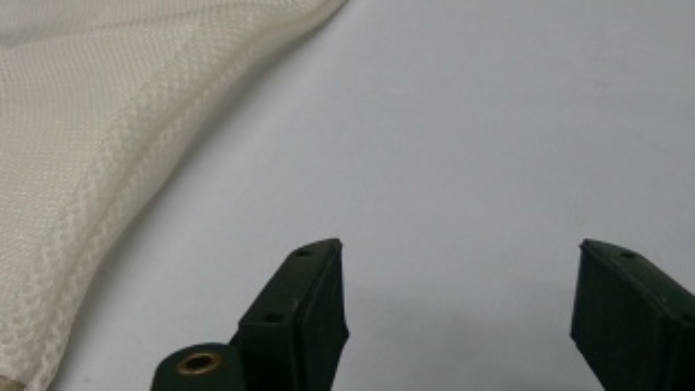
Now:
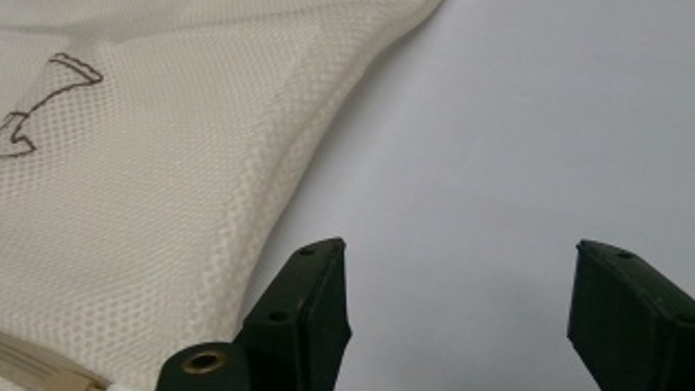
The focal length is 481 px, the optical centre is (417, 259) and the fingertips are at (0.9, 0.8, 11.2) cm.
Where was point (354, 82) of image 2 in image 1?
[234, 76]
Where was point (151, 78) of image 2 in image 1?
[41, 80]
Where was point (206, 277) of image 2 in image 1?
[48, 263]
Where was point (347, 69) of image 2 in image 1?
[225, 62]
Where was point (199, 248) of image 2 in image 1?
[52, 233]
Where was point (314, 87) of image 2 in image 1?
[186, 76]
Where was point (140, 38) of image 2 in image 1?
[33, 42]
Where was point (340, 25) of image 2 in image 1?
[220, 22]
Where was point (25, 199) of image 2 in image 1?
out of view
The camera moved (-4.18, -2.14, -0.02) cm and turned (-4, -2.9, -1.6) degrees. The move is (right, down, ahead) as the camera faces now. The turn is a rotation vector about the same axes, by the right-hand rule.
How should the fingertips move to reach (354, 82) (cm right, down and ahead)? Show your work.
Match in image 1: (234, 76)
Lens distortion: small
Without the rotation = (234, 76) rotated by (4, 2.9, 1.6) degrees = (262, 35)
Disparity in x = 262 - 354 = -92 px
Pixels from centre = 262 - 417 = -155 px
Depth = (focal length * move right - pixels from centre * move ahead) / disparity = (481 * (-4.18) - (-155) * (-0.02)) / (-92) = (-2010.58 - 3.1) / (-92) = -2013.68 / (-92) = 21.9 cm
Right of the camera = (x - centre x) * depth / focal length = (354 - 417) * 21.9 / 481 = -2.9 cm
Down from the camera = (y - centre y) * depth / focal length = (82 - 259) * 21.9 / 481 = -8.1 cm
Offset = (right, down, depth) - fingertips = (-2.9, -8.1, 21.9) - (0.9, 0.8, 11.2) = (-3.8, -8.9, 10.7) cm
Would closing now pinch that exact spot? no
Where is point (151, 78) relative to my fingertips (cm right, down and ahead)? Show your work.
Match in image 1: (41, 80)
Lens distortion: small
Without the rotation = (41, 80) rotated by (4, 2.9, 1.6) degrees = (74, 38)
Disparity in x = 74 - 151 = -77 px
Pixels from centre = 74 - 417 = -343 px
Depth = (focal length * move right - pixels from centre * move ahead) / disparity = (481 * (-4.18) - (-343) * (-0.02)) / (-77) = (-2010.58 - 6.86) / (-77) = -2017.44 / (-77) = 26.2 cm
Right of the camera: about -14.7 cm
Down from the camera: about -10.0 cm
Offset = (right, down, depth) - fingertips = (-14.7, -10.0, 26.2) - (0.9, 0.8, 11.2) = (-15.6, -10.8, 15.0) cm
Would closing now pinch that exact spot? no
